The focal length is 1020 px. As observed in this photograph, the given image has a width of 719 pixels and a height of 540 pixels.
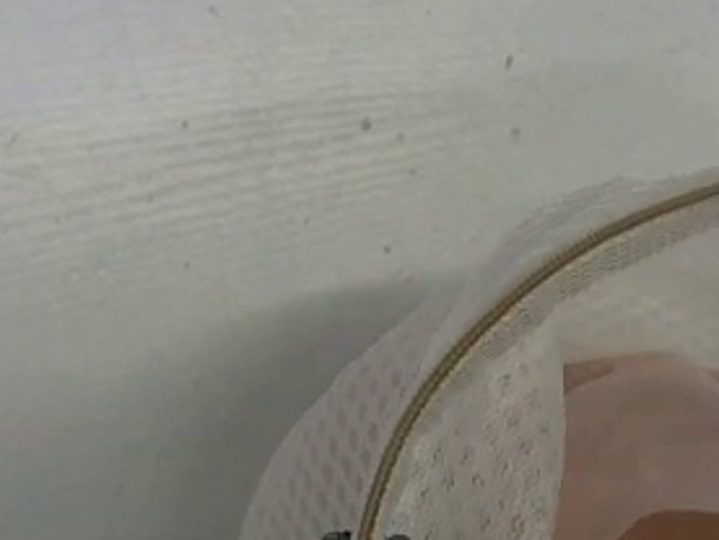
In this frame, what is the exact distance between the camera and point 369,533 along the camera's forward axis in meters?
0.128

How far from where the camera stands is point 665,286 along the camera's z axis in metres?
0.178

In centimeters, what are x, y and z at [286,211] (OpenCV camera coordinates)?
(-1.7, -1.3, 24.6)

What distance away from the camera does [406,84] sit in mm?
258

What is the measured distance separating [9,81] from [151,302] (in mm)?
55

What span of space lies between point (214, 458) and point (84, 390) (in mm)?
33

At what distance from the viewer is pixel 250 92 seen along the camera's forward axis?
0.244m

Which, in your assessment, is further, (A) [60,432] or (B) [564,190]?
(B) [564,190]

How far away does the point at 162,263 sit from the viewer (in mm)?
235

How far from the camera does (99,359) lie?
0.750 ft

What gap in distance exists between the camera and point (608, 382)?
177mm

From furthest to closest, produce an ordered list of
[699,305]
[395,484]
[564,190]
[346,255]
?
1. [564,190]
2. [346,255]
3. [699,305]
4. [395,484]

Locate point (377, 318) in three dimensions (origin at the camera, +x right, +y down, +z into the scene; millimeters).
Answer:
(5, 12, 251)

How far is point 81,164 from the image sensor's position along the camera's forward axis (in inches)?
9.07

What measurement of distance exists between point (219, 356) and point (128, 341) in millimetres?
21

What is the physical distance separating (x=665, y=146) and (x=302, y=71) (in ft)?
0.350

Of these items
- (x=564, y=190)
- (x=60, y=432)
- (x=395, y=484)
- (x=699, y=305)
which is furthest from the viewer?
(x=564, y=190)

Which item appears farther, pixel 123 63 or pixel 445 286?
pixel 445 286

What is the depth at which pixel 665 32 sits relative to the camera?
28.8 centimetres

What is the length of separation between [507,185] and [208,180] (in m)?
0.078

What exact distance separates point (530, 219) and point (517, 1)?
0.058 metres

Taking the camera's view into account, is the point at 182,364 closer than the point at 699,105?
Yes

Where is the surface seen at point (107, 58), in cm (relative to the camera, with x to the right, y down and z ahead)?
(-5.5, -4.6, 23.4)
